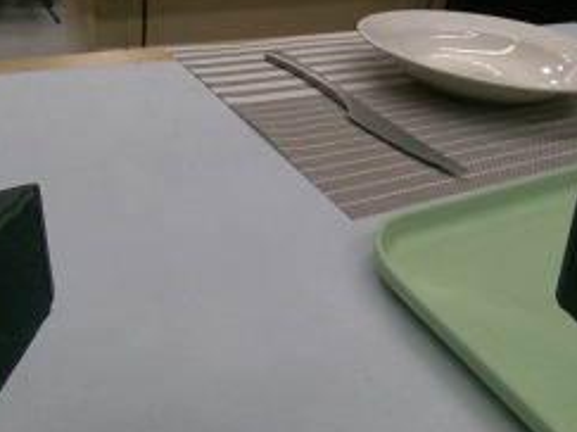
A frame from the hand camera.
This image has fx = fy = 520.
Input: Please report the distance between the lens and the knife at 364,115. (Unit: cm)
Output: 37.5 cm from the camera.
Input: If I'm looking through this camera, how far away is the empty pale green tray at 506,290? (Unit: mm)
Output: Roughly 230 mm.
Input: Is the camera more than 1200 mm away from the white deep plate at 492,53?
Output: No.
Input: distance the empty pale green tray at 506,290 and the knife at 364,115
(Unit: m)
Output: roughly 0.183 m
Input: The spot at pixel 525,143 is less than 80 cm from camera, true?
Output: Yes.
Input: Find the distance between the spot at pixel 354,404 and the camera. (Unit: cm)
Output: 17.8 cm from the camera.
